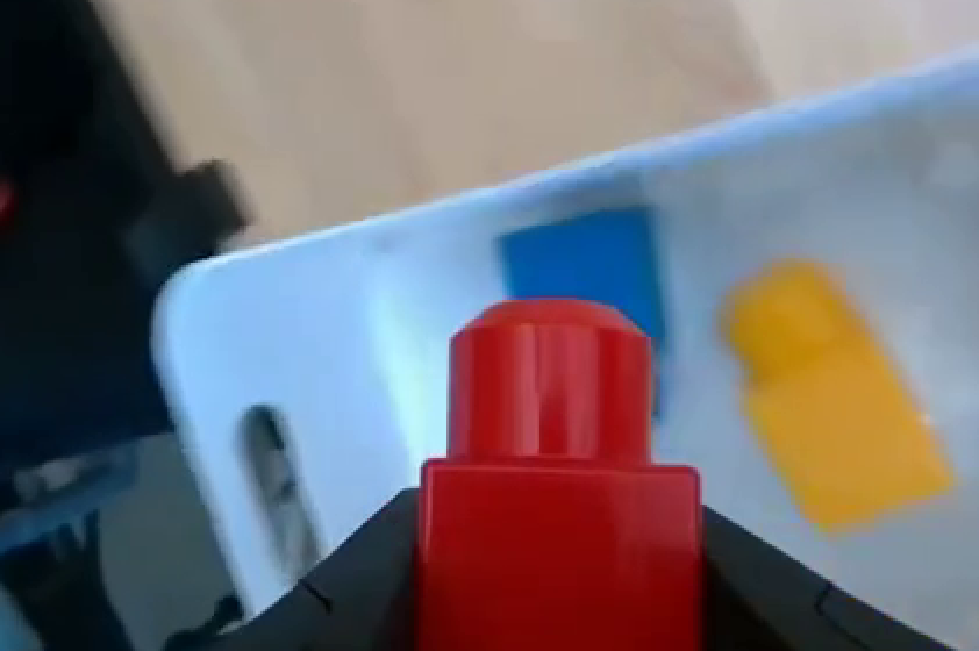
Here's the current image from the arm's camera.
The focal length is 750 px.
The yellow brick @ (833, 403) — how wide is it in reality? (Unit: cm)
3
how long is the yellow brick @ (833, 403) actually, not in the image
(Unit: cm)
6
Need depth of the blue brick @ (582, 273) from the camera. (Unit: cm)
20
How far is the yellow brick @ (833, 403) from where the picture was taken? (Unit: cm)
17
